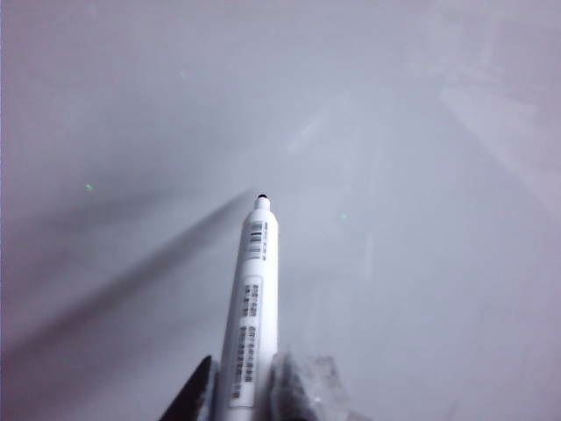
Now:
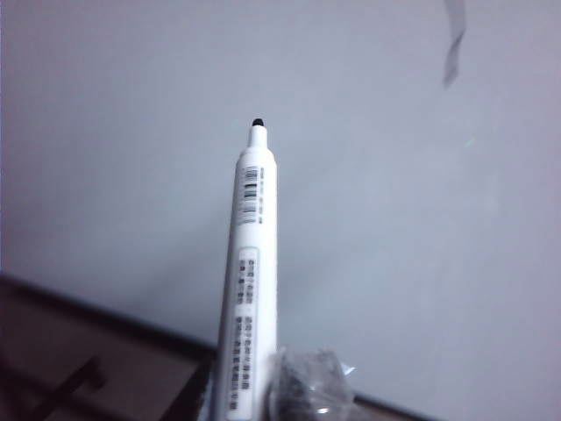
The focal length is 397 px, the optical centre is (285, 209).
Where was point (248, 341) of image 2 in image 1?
moved
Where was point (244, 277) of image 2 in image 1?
moved
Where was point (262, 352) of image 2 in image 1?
moved
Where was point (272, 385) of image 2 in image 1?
moved
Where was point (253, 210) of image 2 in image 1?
moved
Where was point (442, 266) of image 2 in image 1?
out of view
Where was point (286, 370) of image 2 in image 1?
on the gripper
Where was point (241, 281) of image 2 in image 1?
moved
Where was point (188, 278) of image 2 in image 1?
out of view
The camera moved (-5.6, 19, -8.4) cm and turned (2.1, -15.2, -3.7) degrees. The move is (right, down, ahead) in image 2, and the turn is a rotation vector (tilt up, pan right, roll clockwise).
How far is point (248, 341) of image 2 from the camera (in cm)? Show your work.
Match in image 1: it moved, so can't triangulate
Depth by eye ≈ 9.3 cm
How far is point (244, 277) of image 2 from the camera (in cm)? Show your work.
Match in image 1: it moved, so can't triangulate
Depth by eye ≈ 10.3 cm
